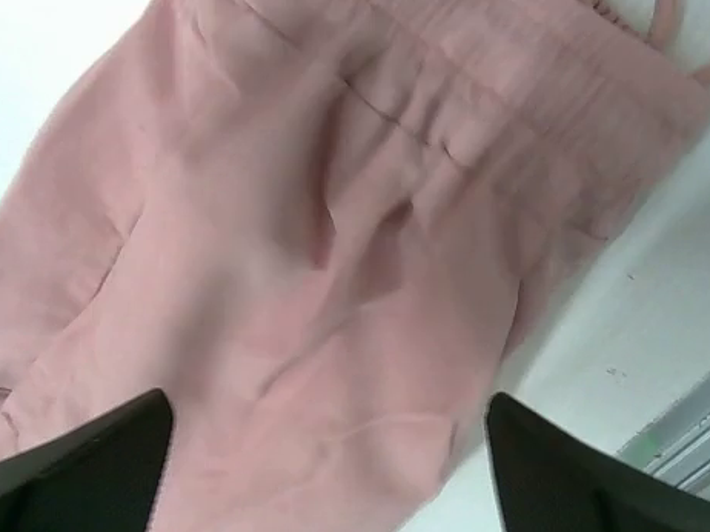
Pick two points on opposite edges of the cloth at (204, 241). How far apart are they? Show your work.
Actual span ≈ 18.9 cm
Endpoints: (47, 126), (461, 430)
Span in the image = sqrt((461 - 47)^2 + (430 - 126)^2) = 514 px
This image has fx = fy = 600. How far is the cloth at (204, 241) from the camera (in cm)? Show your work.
Distance = focal length * actual span / span in the image = 600 * 18.9 / 514 = 22.1 cm
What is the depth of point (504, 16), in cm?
17.3
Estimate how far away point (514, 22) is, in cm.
17.4
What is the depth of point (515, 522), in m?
0.125
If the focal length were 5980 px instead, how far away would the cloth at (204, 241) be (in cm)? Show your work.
Distance = focal length * actual span / span in the image = 5980 * 18.9 / 514 = 219.9 cm
